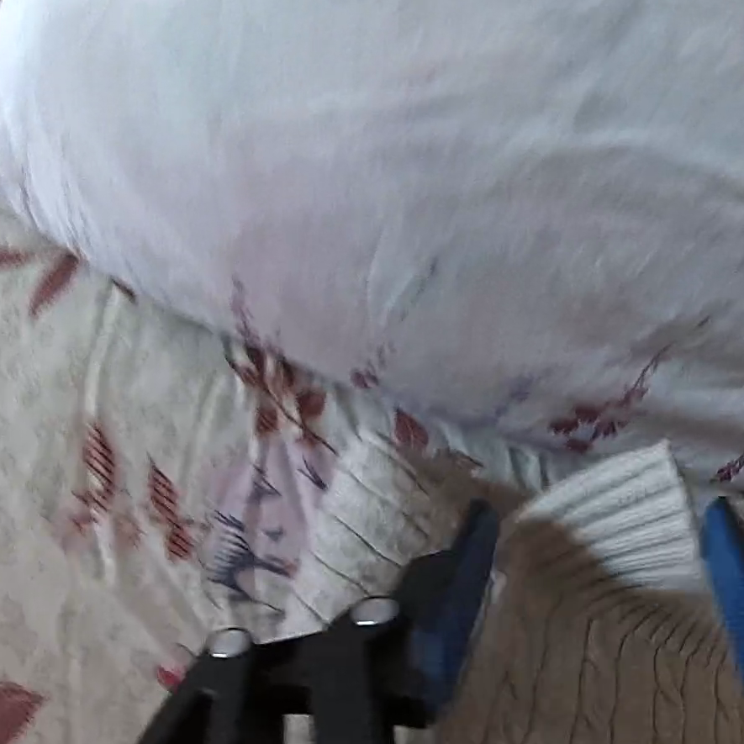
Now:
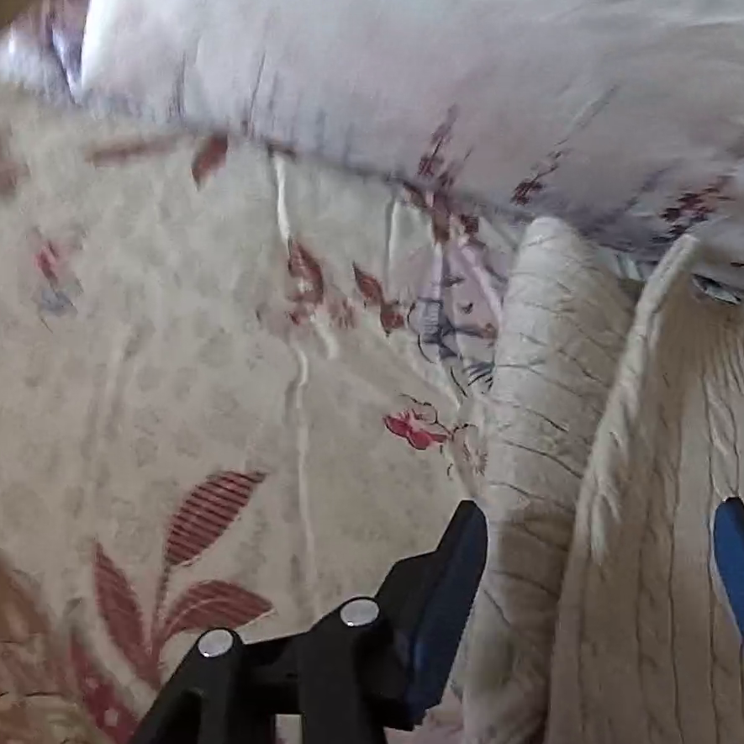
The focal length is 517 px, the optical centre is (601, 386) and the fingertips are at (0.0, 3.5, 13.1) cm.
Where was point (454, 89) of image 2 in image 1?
[233, 252]
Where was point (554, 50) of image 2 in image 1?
[342, 199]
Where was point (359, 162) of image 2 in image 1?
[187, 315]
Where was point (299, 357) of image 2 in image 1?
[76, 577]
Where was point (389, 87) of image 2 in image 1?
[171, 240]
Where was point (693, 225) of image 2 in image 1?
[597, 440]
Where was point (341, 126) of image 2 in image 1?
[148, 278]
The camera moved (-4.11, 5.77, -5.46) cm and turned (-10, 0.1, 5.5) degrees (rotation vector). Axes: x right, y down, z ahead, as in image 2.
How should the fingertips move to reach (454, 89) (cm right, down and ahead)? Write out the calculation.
Same point in image 1: (233, 252)
Lens distortion: too large to triangulate
Estimated depth ~ 14.4 cm
Right of the camera ~ -4.8 cm
Down from the camera ~ -9.7 cm
From the fingertips = (right, down, depth) - fingertips = (-4.8, -9.7, 14.4) - (0.0, 3.5, 13.1) = (-4.8, -13.2, 1.3) cm
Between the fingers? no
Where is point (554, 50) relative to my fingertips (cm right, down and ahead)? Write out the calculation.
Same point in image 1: (342, 199)
Lens distortion: too large to triangulate
Estimated depth ~ 13.6 cm
Right of the camera ~ -1.5 cm
Down from the camera ~ -10.5 cm
From the fingertips = (right, down, depth) - fingertips = (-1.5, -10.5, 13.6) - (0.0, 3.5, 13.1) = (-1.5, -14.0, 0.5) cm
Between the fingers? no
